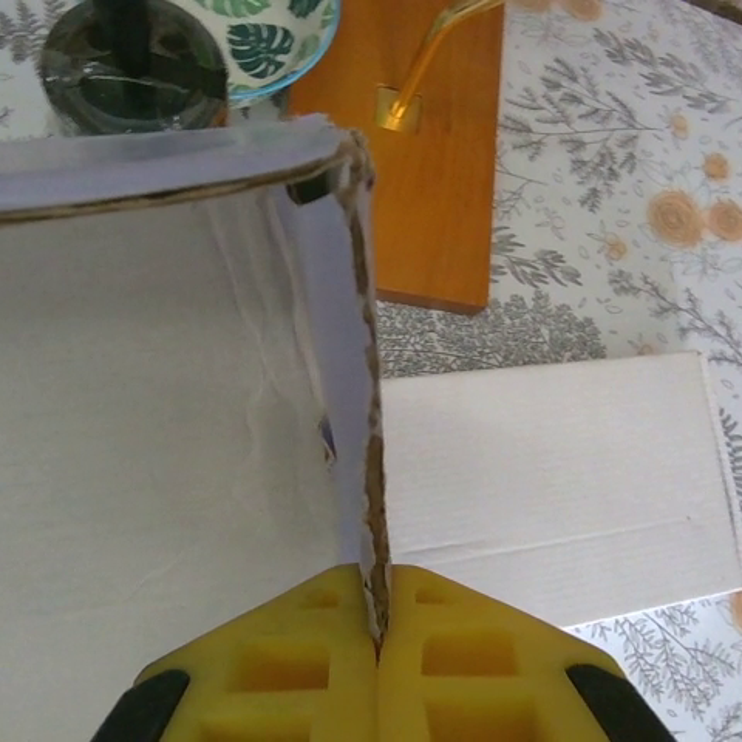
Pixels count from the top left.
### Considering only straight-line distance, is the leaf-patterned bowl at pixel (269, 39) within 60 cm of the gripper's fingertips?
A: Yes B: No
A: Yes

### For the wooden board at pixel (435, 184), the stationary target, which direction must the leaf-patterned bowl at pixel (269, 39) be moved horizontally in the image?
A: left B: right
B: right

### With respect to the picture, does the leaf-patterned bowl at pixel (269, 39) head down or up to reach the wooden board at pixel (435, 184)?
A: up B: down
B: down

